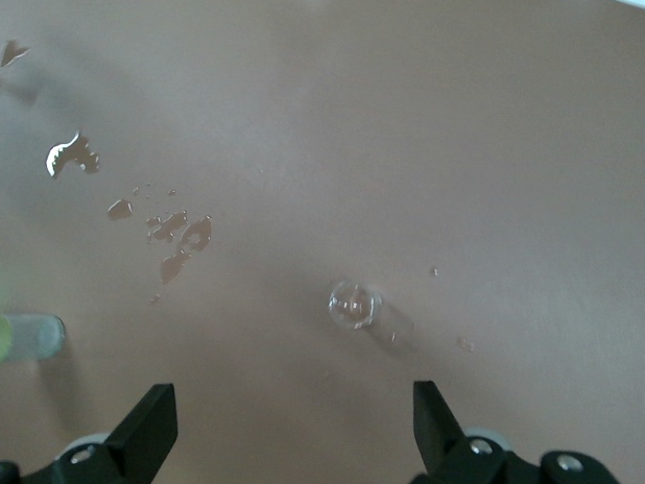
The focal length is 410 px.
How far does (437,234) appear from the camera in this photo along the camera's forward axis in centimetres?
49.1

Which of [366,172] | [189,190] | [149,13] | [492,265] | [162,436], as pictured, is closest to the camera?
[162,436]

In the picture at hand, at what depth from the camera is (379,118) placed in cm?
54.2

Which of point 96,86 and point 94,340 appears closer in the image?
point 94,340

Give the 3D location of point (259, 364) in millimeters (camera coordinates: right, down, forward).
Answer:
(-85, 165, 544)

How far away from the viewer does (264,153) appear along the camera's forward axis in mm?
597

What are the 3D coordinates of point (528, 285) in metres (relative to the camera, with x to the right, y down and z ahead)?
(0.229, 0.048, 0.446)

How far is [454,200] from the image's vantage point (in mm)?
490

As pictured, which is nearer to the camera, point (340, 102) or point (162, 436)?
point (162, 436)

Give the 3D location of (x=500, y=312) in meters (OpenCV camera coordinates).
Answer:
(0.200, 0.079, 0.452)

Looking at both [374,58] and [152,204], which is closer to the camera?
[374,58]

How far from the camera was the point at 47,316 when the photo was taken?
68.1 cm

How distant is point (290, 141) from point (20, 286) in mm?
584

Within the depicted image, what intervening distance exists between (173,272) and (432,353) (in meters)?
0.396

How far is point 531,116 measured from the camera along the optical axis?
47.5 centimetres

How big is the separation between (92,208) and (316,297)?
45.9 cm

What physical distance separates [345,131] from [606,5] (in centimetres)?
33.6

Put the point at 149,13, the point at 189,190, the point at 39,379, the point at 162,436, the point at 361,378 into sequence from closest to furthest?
the point at 162,436 → the point at 361,378 → the point at 189,190 → the point at 39,379 → the point at 149,13

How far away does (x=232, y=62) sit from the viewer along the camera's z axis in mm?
651

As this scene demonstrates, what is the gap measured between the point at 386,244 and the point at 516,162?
18.0 centimetres

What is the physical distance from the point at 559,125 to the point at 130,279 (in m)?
0.643

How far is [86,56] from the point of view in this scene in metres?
0.792

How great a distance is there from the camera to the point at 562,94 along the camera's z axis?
1.533 feet
